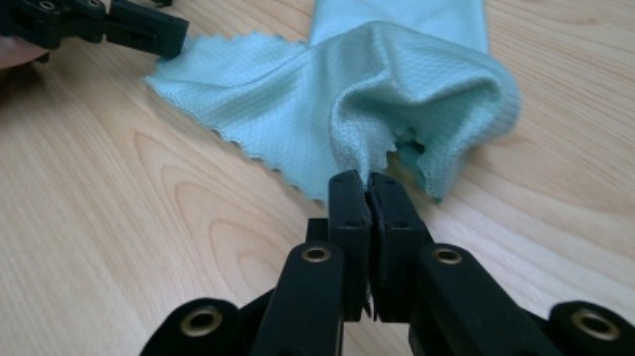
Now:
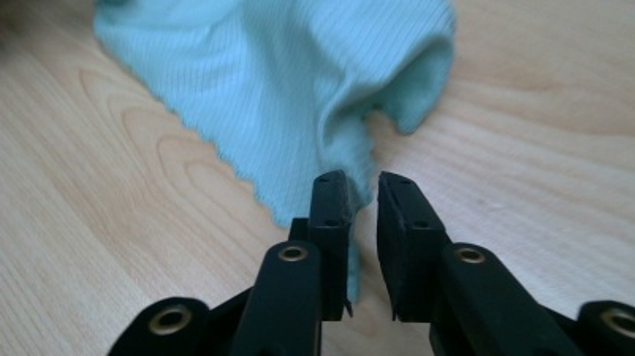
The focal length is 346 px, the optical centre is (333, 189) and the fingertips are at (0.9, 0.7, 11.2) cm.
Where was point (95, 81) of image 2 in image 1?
[150, 146]
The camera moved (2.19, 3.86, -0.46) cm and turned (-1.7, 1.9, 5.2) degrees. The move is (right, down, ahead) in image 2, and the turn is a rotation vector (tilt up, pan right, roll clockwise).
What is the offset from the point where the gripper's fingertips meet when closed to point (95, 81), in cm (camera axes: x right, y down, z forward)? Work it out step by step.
Same point in image 1: (150, 146)
Lens distortion: small
With the camera's turn undone = (150, 146) rotated by (1.7, -1.9, -5.2) degrees = (131, 152)
Disparity in y = 152 - 81 = 71 px
Pixels from centre = 152 - 189 = -37 px
Depth = (focal length * move down - pixels from centre * move ahead) / disparity = (346 * 3.86 - (-37) * (-0.46)) / 71 = (1335.56 - 17.02) / 71 = 1318.54 / 71 = 18.6 cm
Right of the camera = (x - centre x) * depth / focal length = (95 - 333) * 18.6 / 346 = -12.8 cm
Down from the camera = (y - centre y) * depth / focal length = (81 - 189) * 18.6 / 346 = -5.8 cm
Offset = (right, down, depth) - fingertips = (-12.8, -5.8, 18.6) - (0.9, 0.7, 11.2) = (-13.7, -6.5, 7.4) cm
Between the fingers? no
